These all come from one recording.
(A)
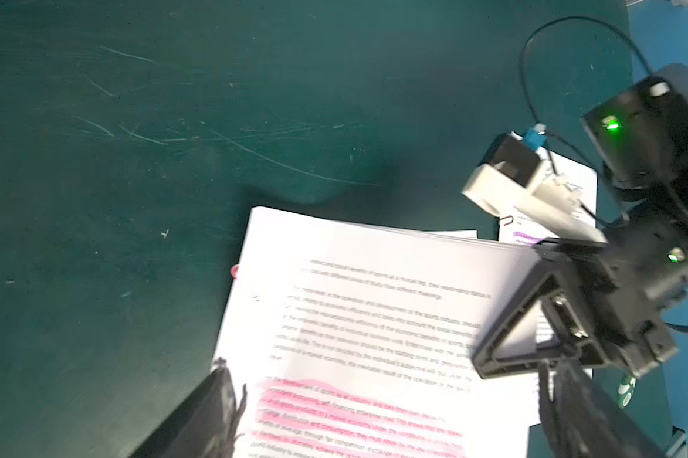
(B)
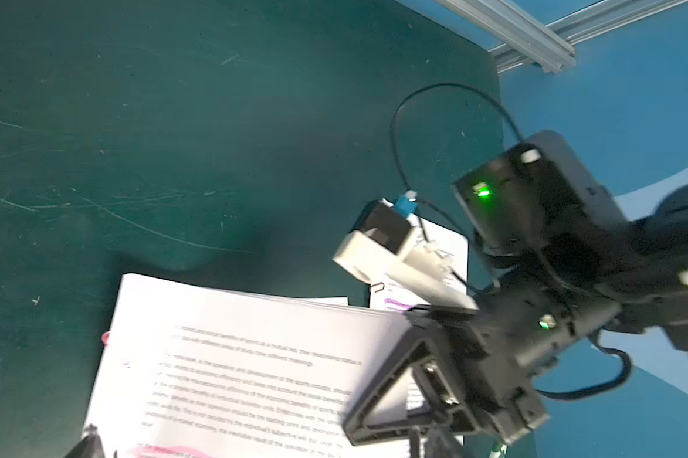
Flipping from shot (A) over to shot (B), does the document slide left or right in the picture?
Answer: left
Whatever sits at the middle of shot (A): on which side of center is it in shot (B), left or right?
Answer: left
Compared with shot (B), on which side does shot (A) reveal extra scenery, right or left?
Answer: left
